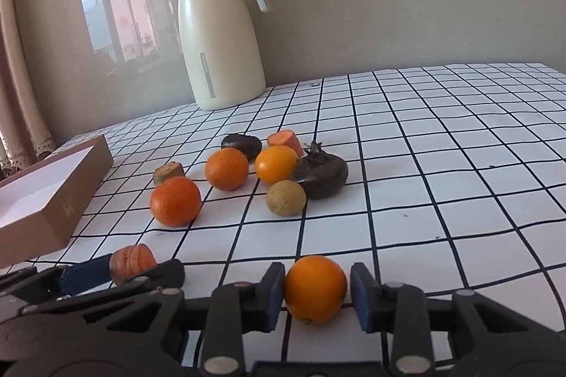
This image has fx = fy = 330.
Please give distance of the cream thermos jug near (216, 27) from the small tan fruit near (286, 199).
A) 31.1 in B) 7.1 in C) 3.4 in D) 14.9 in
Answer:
D)
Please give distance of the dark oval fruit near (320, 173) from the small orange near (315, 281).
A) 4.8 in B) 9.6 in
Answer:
A)
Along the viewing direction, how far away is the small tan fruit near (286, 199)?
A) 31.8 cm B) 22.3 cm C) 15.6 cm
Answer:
B)
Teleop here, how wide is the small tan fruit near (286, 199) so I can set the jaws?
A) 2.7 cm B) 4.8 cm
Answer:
A)
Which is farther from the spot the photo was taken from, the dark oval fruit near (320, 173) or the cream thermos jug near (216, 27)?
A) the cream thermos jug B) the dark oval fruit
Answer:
A)
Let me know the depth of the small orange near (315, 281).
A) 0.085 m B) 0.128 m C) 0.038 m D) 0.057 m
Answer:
B)
